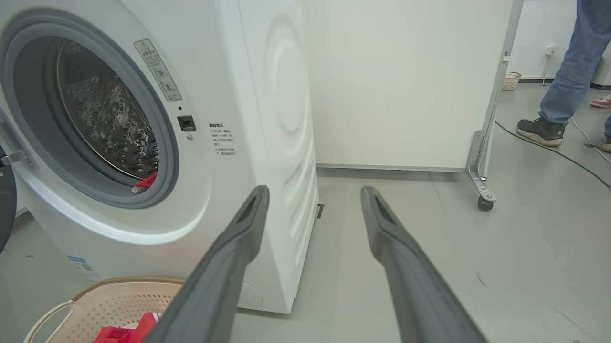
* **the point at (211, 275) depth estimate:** 7 centimetres
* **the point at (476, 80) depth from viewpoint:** 75 centimetres
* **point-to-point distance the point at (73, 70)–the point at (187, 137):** 35 centimetres
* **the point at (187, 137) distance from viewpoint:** 35 centimetres
